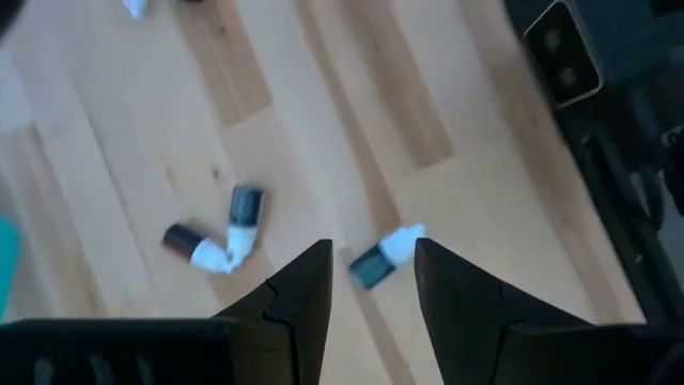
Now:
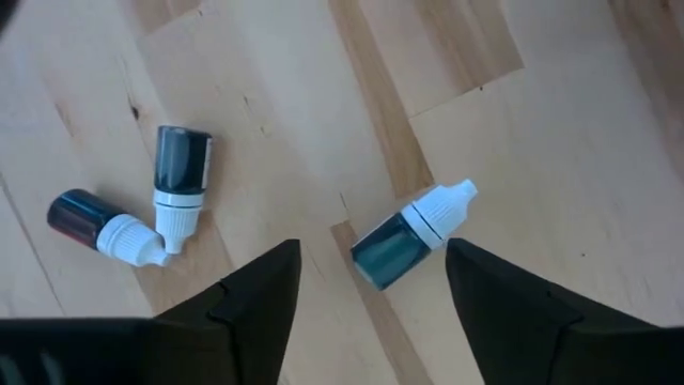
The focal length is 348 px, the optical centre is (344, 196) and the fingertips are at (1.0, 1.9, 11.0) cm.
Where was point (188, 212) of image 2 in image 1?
[249, 239]
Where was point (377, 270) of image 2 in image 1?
[365, 278]
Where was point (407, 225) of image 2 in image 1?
[383, 250]
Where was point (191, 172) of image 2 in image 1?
[253, 215]
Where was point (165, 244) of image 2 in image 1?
[232, 259]
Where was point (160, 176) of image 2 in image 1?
[233, 217]
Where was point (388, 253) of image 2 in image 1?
[372, 267]
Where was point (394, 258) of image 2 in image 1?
[375, 270]
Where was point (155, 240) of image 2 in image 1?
[226, 256]
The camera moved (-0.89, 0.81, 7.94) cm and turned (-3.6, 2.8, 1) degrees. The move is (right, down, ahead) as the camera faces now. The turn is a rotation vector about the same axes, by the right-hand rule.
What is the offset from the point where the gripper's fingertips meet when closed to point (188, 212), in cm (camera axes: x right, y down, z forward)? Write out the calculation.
In image 1: (249, 239)
Lens distortion: small
Corrected for the turn = (249, 239) rotated by (3.6, -2.8, -1) degrees = (232, 219)
Disparity in x = 232 - 188 = 44 px
Pixels from centre = 232 - 344 = -112 px
Depth = (focal length * move right - pixels from centre * move ahead) / disparity = (348 * (-0.89) - (-112) * 7.94) / 44 = (-309.72 - (-889.28)) / 44 = 579.56 / 44 = 13.2 cm
Right of the camera = (x - centre x) * depth / focal length = (188 - 344) * 13.2 / 348 = -5.9 cm
Down from the camera = (y - centre y) * depth / focal length = (212 - 196) * 13.2 / 348 = 0.6 cm
Offset = (right, down, depth) - fingertips = (-5.9, 0.6, 13.2) - (1.0, 1.9, 11.0) = (-6.9, -1.3, 2.2) cm
Between the fingers? no
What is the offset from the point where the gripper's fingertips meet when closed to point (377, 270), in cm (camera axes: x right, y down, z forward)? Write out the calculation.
In image 1: (365, 278)
Lens distortion: small
Corrected for the turn = (365, 278) rotated by (3.6, -2.8, -1) degrees = (349, 255)
Disparity in x = 349 - 377 = -28 px
Pixels from centre = 349 - 344 = 5 px
Depth = (focal length * move right - pixels from centre * move ahead) / disparity = (348 * (-0.89) - 5 * 7.94) / (-28) = (-309.72 - 39.7) / (-28) = -349.42 / (-28) = 12.5 cm
Right of the camera = (x - centre x) * depth / focal length = (377 - 344) * 12.5 / 348 = 1.2 cm
Down from the camera = (y - centre y) * depth / focal length = (270 - 196) * 12.5 / 348 = 2.7 cm
Offset = (right, down, depth) - fingertips = (1.2, 2.7, 12.5) - (1.0, 1.9, 11.0) = (0.2, 0.8, 1.5) cm
Between the fingers? maybe
